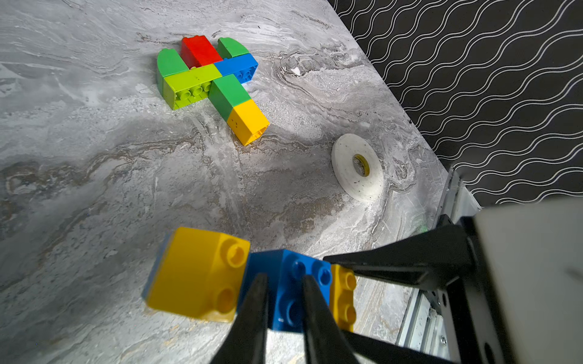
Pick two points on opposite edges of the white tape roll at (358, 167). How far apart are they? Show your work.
Real span ≈ 11.8 cm
Opposite edges: (340, 137), (374, 200)
Span in the image = sqrt((374 - 340)^2 + (200 - 137)^2) = 72 px
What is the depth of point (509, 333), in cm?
8.0
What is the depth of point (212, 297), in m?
0.087
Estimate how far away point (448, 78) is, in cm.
50.7
